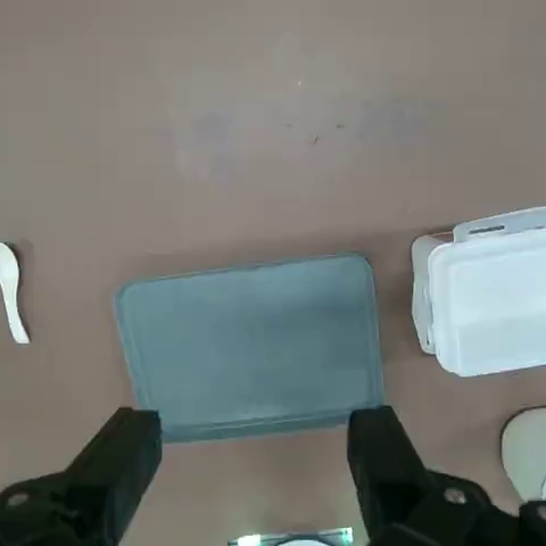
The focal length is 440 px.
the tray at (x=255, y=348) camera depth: 61 centimetres
